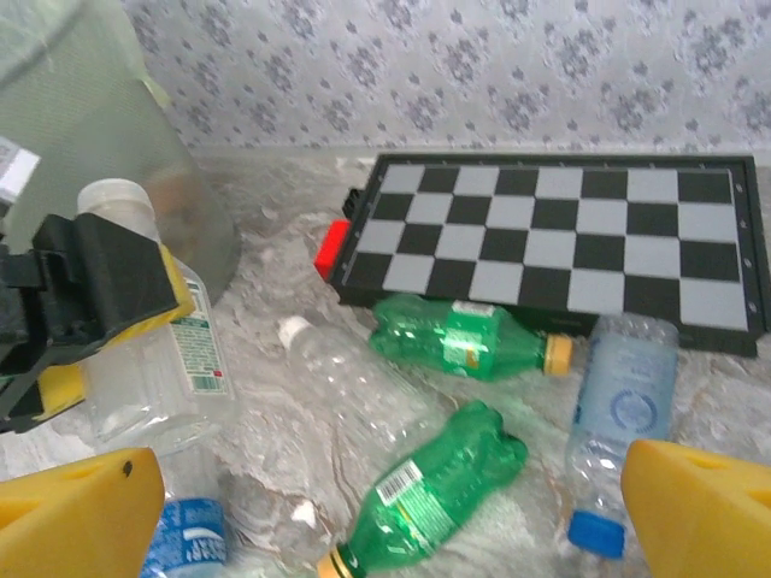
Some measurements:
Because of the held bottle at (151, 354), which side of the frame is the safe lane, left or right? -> right
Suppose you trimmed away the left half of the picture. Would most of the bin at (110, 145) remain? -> no
